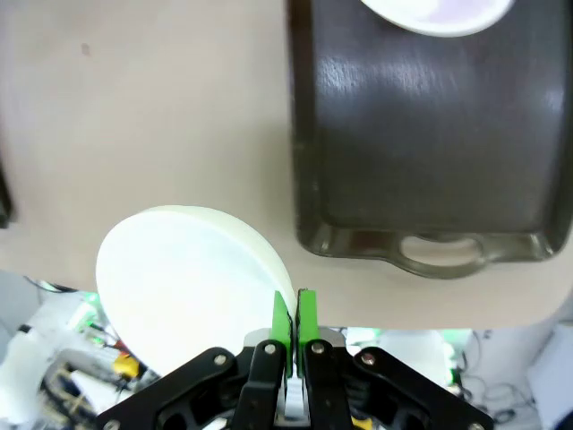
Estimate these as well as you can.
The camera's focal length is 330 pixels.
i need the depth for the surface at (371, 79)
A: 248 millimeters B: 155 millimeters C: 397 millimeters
A
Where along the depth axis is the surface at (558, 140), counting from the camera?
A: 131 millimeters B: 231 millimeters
B
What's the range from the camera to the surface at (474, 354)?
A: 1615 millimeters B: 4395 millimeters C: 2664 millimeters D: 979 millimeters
A
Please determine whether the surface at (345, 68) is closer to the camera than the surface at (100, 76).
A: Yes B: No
A
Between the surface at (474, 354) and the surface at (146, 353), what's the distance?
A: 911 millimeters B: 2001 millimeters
B
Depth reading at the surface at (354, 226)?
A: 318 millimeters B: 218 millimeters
A
